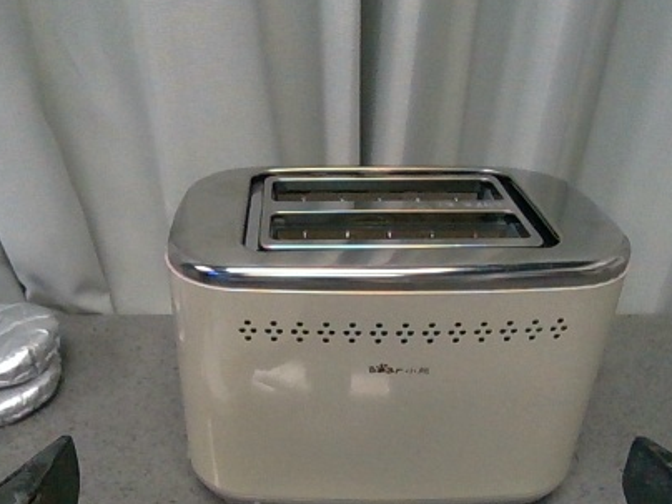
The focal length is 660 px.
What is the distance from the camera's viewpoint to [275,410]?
0.356m

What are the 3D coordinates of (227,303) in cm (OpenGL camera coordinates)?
(-5.4, -2.6, -32.3)

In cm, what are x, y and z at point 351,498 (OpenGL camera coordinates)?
(1.0, -14.7, -38.8)

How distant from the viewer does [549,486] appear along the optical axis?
407 mm

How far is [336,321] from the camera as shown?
0.329m

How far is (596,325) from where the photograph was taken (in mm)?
354

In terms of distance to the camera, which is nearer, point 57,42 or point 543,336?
point 543,336

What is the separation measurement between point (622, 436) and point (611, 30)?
0.326 metres

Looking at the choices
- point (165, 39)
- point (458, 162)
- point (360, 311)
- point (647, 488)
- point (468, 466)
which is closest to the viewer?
point (647, 488)

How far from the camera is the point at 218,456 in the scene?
0.377 meters

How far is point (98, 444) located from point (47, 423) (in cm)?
5.1

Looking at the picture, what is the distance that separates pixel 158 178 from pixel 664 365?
1.493 feet

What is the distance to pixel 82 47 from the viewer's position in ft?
1.721

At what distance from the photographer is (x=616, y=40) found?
0.576 metres

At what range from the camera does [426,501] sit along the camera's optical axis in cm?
39.4

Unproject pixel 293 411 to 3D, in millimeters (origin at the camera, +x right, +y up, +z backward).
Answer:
(-23, -87, -357)

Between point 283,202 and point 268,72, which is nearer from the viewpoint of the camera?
point 283,202

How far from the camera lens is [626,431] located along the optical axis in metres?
0.491

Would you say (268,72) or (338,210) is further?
(268,72)

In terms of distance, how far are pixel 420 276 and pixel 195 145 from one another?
278 mm

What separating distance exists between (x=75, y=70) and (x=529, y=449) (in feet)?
1.447

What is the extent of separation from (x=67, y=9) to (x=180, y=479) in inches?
14.33

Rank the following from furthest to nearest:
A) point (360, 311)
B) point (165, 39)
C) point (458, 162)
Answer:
point (458, 162), point (165, 39), point (360, 311)
